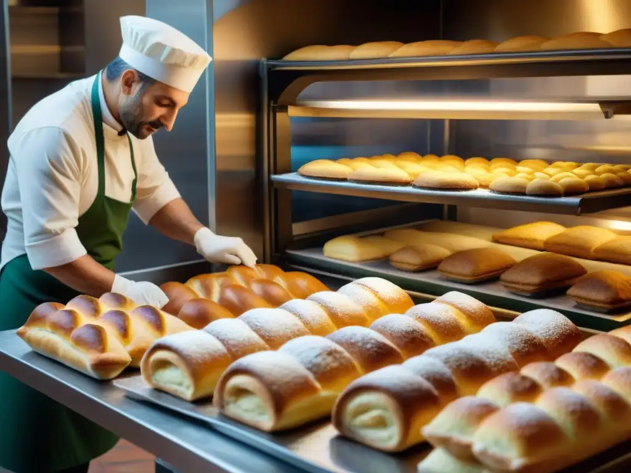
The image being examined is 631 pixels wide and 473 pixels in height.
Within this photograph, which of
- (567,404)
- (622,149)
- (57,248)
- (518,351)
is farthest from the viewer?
(622,149)

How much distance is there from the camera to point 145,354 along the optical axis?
5.42 feet

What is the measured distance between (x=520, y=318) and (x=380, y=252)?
104 centimetres

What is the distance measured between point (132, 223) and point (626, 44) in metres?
2.19

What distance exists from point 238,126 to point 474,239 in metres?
0.99

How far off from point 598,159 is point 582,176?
0.58 metres

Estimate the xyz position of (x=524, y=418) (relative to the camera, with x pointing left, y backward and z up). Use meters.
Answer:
(-0.33, -1.21, -0.29)

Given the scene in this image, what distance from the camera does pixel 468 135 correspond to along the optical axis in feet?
11.2

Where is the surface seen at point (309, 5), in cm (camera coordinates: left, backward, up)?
(3, -304, 92)

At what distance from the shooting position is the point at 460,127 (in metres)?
3.44

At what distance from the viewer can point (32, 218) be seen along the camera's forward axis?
2.27 m

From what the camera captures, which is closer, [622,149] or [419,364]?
[419,364]

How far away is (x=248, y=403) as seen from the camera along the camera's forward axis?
1.48m

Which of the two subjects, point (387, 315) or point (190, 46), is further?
point (190, 46)

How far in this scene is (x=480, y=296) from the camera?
2.32m

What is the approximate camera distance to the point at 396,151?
3.46 metres

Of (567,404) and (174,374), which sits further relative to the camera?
(174,374)

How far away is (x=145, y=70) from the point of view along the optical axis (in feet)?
7.72

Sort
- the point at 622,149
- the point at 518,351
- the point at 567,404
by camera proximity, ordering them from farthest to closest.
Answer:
the point at 622,149
the point at 518,351
the point at 567,404

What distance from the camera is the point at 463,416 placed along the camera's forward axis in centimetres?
125

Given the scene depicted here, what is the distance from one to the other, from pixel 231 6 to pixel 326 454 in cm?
188

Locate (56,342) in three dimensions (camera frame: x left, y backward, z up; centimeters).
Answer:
(63, -185, -26)

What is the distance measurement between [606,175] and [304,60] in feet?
3.57
